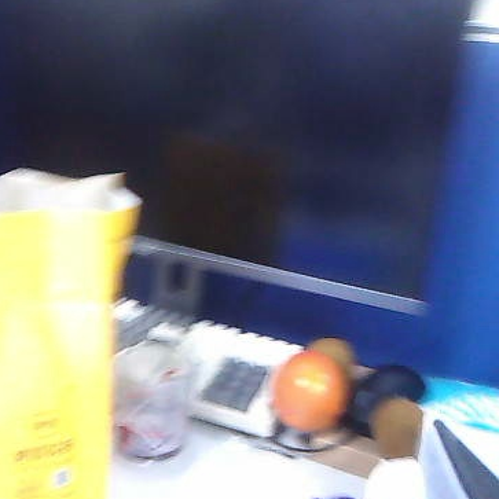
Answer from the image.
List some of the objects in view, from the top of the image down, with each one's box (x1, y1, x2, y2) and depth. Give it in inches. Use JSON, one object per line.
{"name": "brown ball", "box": [307, 337, 356, 379], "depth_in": 28.3}
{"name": "clear glass cup", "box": [114, 341, 191, 459], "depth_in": 27.1}
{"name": "orange ball", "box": [272, 351, 349, 432], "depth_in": 24.8}
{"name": "black ball", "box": [348, 364, 426, 437], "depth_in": 25.6}
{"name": "brown ball", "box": [370, 397, 423, 459], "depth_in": 23.2}

